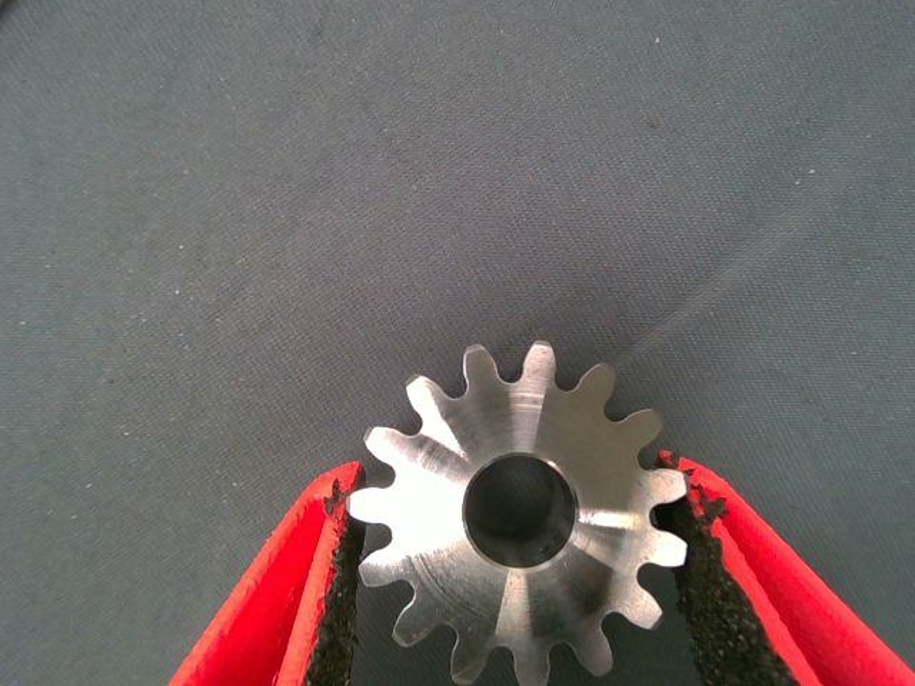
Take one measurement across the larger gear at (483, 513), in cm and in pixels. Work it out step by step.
True size ≈ 4.2 cm
Endpoints: (352, 513), (649, 513)
Apparent size = 649 - 352 = 297 px
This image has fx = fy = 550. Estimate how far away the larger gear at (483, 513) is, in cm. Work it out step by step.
Depth = focal length × true size / apparent size = 550 × 4.2 / 297 = 7.8 cm
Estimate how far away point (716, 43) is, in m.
0.114
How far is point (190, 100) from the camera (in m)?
0.109
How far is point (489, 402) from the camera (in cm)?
8.0
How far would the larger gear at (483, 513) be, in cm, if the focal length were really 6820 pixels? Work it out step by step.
Depth = focal length × true size / apparent size = 6820 × 4.2 / 297 = 96.4 cm
